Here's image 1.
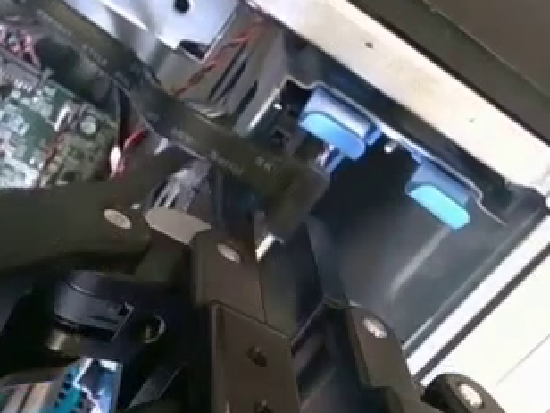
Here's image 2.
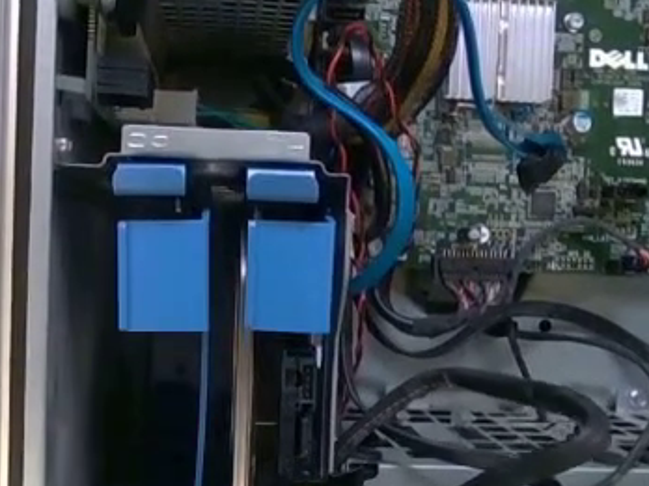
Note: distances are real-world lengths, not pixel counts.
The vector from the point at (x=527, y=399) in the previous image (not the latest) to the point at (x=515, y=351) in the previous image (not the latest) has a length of 1.4 inches.
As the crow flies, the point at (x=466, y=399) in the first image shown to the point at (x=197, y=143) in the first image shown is 2.6 inches.
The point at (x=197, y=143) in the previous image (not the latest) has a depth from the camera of 5.3 inches.
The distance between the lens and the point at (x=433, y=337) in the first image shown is 7.3 inches.
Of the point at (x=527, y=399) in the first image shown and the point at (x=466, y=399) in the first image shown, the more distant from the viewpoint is the point at (x=527, y=399) in the first image shown.
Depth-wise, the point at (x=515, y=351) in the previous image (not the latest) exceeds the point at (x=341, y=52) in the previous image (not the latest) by 9.3 inches.
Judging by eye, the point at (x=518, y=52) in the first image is 5.8 inches from the camera.
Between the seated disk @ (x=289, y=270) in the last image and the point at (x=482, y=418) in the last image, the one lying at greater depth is the point at (x=482, y=418) in the last image.
